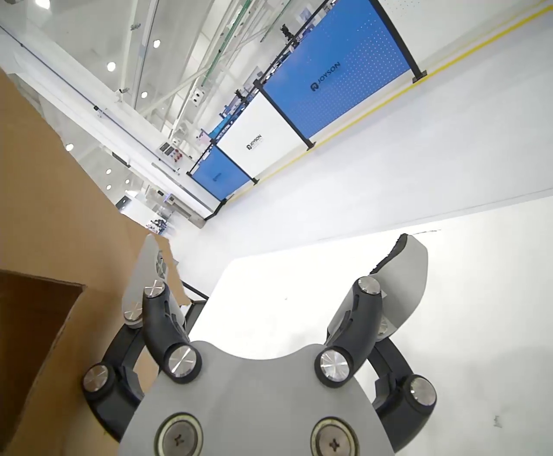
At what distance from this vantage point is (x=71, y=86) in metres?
2.94

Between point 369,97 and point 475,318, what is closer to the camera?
point 475,318

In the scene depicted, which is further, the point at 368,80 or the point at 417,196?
the point at 368,80

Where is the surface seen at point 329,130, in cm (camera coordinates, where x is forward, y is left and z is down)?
(287.9, -88.7, -129.9)

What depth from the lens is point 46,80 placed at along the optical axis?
2672 mm

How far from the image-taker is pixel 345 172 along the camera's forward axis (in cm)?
188.4

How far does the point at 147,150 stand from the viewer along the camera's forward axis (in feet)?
12.49

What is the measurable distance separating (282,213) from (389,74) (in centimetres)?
184.6

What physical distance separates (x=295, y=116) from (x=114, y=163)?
4.58m

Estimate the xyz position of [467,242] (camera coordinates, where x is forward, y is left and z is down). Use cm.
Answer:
(24.1, -25.1, 2.4)

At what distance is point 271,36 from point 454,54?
336.7cm

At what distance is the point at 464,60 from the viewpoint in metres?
1.51

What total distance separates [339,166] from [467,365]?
2.05 meters

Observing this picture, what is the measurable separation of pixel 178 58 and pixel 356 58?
4.13m

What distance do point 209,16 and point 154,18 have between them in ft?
3.96

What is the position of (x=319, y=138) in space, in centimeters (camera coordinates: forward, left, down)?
(298.4, -75.6, -121.4)

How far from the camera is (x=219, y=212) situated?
4742 mm

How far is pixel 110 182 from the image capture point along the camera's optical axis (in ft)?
16.20

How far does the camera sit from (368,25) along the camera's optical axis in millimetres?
1803

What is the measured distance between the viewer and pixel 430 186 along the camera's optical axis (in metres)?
1.10

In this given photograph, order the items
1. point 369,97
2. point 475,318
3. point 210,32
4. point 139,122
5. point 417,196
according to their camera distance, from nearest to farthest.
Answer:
point 475,318 → point 417,196 → point 369,97 → point 139,122 → point 210,32

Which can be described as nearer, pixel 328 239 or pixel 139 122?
pixel 328 239

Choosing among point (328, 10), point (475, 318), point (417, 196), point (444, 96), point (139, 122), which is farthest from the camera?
point (139, 122)
